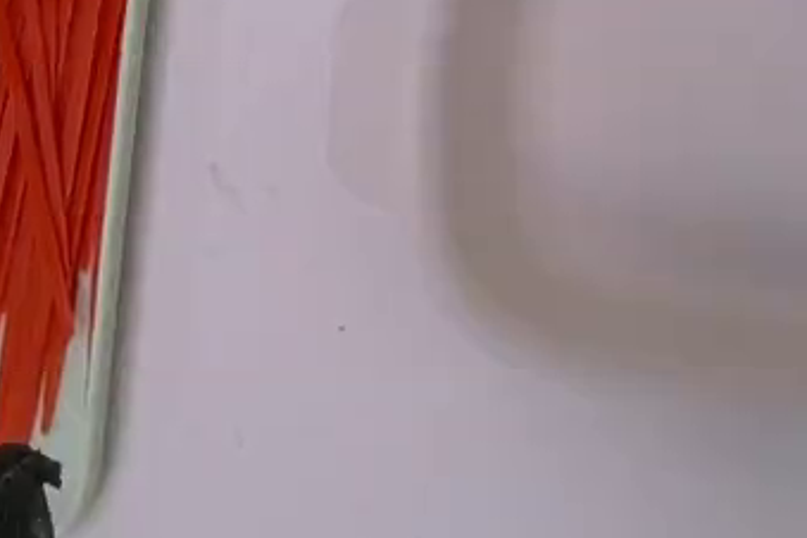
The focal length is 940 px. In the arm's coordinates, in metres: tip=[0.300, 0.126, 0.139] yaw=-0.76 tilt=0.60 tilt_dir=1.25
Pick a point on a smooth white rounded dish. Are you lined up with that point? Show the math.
Smooth white rounded dish: pixel (441, 141)
Where the gripper would land, going straight down: (673, 322)
Gap right in the image ≈ -0.055 m
Gap up in the image ≈ 0.050 m
Image right, in the arm's axes = (cos(yaw), sin(yaw)) = (cos(-0.76), sin(-0.76)) = (0.725, -0.689)
Image up, in the arm's axes = (-sin(yaw), cos(yaw)) = (0.689, 0.725)
Move = gap right × image right + gap up × image up = -0.055 × (0.725, -0.689) + 0.050 × (0.689, 0.725) = (-0.005, 0.074) m
Target = tip + move = (0.300, 0.126) + (-0.005, 0.074) = (0.295, 0.200) m
Length of the move = √((-0.005)² + 0.074²) = 0.074 m
Lined up (within 0.02 m)? 0.074 ≥ 0.02, so no
